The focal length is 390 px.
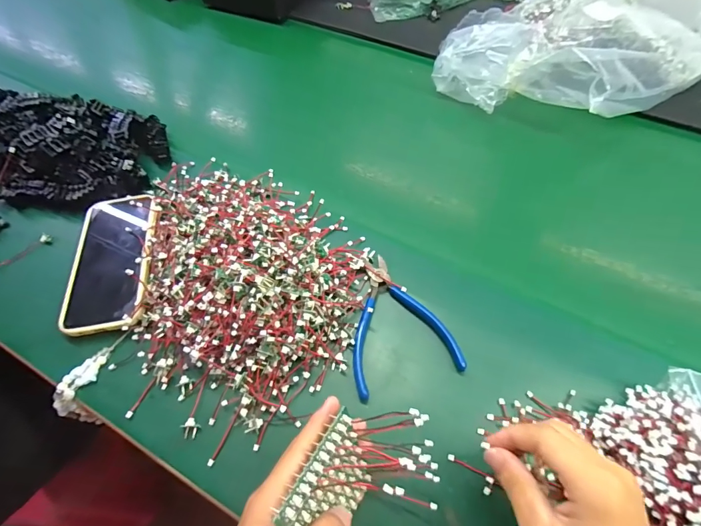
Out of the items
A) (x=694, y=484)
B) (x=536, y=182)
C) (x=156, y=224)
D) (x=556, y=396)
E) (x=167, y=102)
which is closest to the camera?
(x=694, y=484)

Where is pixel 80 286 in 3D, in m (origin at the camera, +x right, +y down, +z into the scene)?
(-0.283, 0.025, 0.413)

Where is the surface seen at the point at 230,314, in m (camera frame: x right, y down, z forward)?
(-0.111, 0.048, 0.361)

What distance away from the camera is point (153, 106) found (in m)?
1.141

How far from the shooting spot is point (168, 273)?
407mm

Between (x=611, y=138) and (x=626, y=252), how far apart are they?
0.781 feet

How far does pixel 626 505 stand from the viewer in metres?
0.216

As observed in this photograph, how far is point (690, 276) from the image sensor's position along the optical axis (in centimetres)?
73.4

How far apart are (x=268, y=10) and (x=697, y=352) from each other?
1.010 meters

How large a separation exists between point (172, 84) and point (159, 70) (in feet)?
0.212

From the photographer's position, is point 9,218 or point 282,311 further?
point 9,218

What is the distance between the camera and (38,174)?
499 millimetres

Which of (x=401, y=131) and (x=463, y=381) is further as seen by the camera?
(x=401, y=131)

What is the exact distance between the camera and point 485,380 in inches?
14.40

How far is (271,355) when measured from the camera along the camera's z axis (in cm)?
35.7

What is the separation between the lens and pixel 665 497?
272 millimetres

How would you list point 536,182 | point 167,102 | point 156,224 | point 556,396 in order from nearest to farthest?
point 556,396
point 156,224
point 536,182
point 167,102

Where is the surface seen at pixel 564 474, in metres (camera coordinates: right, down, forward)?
(0.126, 0.124, 0.231)

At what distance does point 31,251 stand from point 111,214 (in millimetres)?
102

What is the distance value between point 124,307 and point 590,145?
903 millimetres

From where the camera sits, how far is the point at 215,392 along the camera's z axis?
0.363m

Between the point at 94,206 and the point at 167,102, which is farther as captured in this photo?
the point at 167,102

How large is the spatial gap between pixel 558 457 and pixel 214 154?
134.1 cm
